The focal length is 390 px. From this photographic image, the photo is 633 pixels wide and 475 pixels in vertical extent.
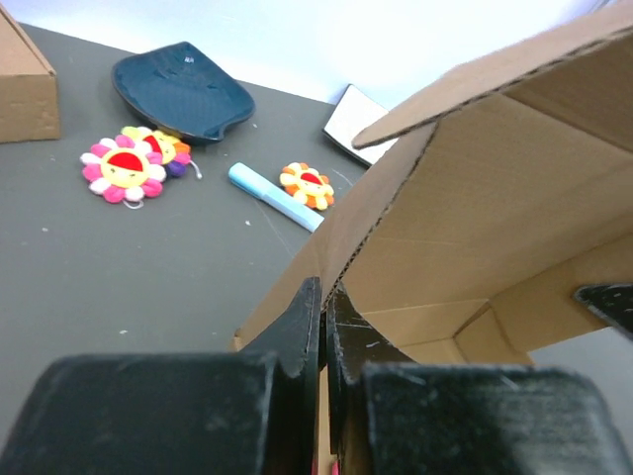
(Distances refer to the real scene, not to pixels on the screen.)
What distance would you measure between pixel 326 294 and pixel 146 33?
0.562 meters

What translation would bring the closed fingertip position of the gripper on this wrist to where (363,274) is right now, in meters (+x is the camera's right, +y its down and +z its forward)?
(0.023, 0.002, 0.076)

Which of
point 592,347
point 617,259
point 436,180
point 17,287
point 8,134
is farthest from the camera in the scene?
point 592,347

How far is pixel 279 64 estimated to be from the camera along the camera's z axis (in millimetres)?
618

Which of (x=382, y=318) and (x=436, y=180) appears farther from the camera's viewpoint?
(x=382, y=318)

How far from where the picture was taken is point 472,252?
0.803 ft

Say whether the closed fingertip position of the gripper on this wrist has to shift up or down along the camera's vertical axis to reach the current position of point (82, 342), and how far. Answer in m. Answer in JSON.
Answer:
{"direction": "down", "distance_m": 0.049}

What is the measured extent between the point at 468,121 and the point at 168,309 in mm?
250

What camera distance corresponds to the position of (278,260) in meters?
0.370

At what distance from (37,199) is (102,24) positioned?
0.328 m

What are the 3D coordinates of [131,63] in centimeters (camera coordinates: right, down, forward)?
(-21.8, -20.0, 43.8)

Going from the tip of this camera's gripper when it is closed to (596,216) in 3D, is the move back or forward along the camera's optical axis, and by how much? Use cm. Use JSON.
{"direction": "forward", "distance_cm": 8.5}

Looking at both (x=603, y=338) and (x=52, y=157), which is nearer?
(x=52, y=157)

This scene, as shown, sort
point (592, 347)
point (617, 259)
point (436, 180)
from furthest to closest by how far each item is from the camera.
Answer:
point (592, 347), point (617, 259), point (436, 180)

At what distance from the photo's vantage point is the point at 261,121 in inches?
20.91

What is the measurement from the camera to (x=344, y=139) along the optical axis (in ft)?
1.824

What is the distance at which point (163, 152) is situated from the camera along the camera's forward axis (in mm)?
380

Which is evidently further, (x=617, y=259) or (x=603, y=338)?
(x=603, y=338)

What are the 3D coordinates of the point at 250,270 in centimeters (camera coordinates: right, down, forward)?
(-6.4, 2.9, 35.0)

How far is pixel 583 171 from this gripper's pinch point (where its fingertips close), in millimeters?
137

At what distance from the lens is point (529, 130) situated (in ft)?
0.469

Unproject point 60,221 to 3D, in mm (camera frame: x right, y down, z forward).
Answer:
(-207, -13, 303)

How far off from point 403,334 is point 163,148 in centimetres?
29.1

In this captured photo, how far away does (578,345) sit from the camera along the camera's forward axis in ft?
1.588

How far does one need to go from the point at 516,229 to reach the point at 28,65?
39.3cm

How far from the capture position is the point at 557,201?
205 millimetres

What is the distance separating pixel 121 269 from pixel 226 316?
88 mm
